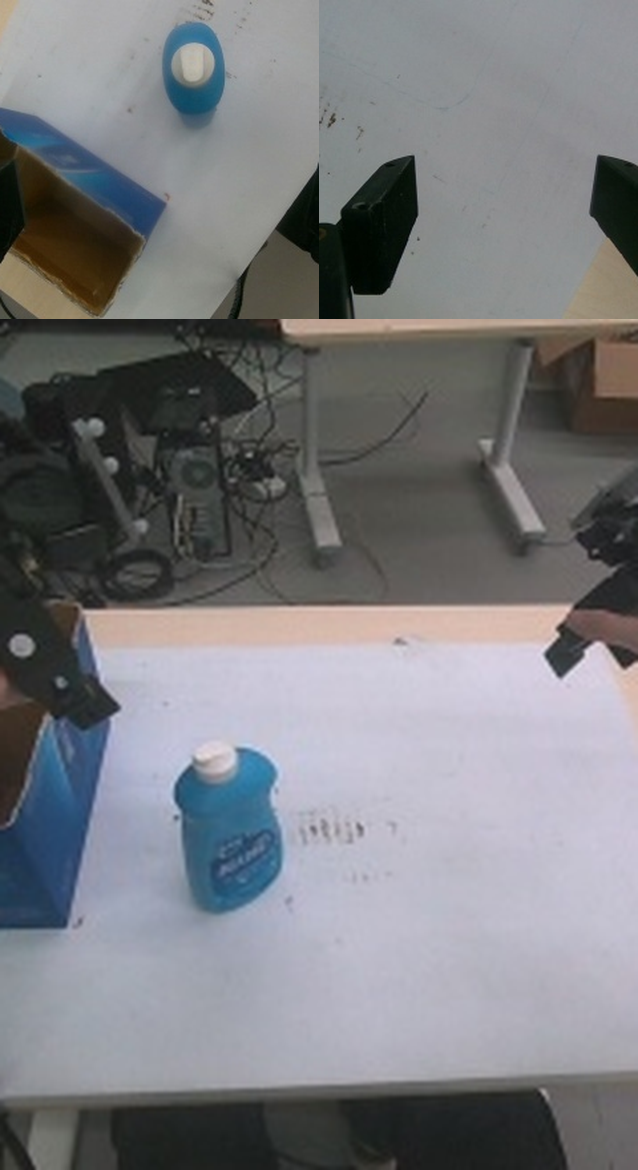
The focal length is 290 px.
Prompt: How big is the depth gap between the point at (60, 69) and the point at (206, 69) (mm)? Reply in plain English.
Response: The additional distance from the camera to the point at (60, 69), beyond the point at (206, 69), is 212 millimeters.

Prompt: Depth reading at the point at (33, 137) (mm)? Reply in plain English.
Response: The point at (33, 137) is at a depth of 321 millimeters.

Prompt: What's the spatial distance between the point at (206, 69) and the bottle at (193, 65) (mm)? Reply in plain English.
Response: The point at (206, 69) and the bottle at (193, 65) are 11 millimeters apart.

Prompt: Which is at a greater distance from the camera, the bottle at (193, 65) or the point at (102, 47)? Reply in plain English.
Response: Comparing the bottle at (193, 65) with the point at (102, 47), the object at greater depth is the point at (102, 47).

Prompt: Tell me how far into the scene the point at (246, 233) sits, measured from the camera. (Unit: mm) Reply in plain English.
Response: The camera sees the point at (246, 233) at a depth of 410 millimeters.

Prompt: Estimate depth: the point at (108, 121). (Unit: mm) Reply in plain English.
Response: The camera is separated from the point at (108, 121) by 426 millimeters.

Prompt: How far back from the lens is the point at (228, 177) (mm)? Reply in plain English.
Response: In this image, the depth of the point at (228, 177) is roughly 409 millimeters.

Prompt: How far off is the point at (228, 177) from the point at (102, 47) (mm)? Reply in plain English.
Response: The segment joining the point at (102, 47) and the point at (228, 177) has a length of 261 millimeters.

